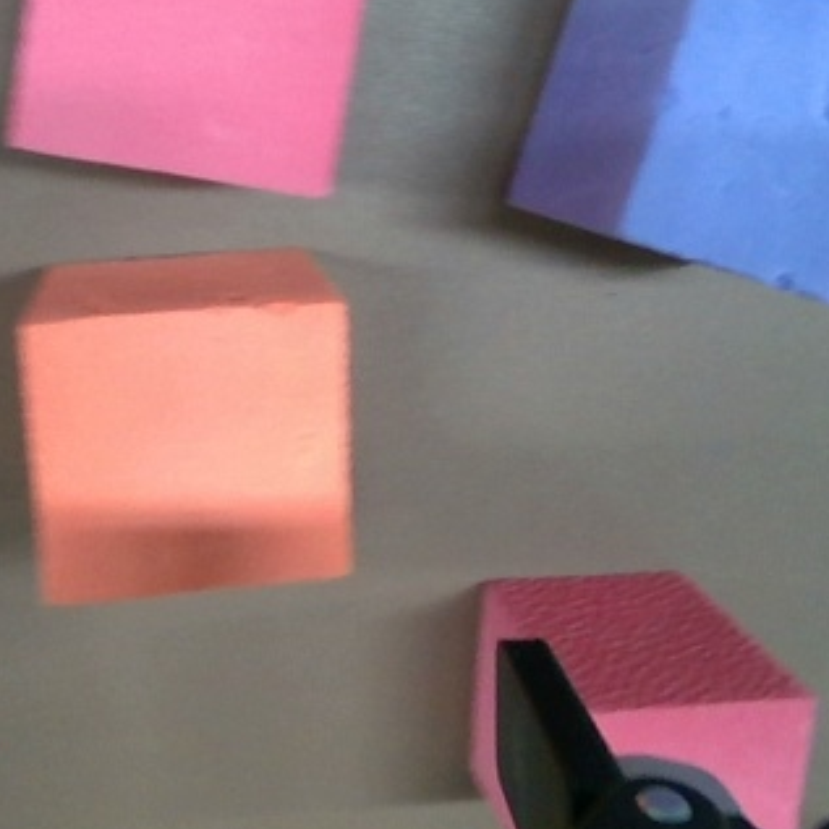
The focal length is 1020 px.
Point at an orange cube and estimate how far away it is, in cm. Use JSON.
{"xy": [186, 424], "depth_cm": 19.4}
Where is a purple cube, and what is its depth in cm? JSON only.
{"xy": [733, 126], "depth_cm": 19.9}
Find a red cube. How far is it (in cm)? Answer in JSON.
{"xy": [655, 689], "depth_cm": 23.6}
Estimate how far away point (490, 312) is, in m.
0.262
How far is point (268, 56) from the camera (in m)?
0.184
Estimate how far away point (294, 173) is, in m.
0.190
